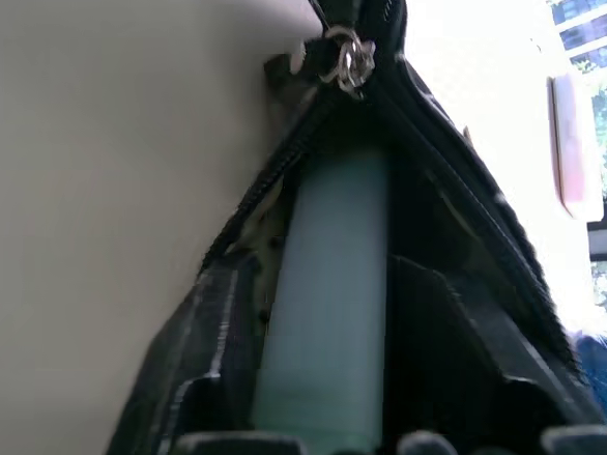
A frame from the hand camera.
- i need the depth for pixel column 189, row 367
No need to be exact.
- 6 centimeters
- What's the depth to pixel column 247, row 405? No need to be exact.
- 7 centimeters
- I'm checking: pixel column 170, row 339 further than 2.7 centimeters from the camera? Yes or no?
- yes
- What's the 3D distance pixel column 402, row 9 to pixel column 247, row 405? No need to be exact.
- 9 centimeters
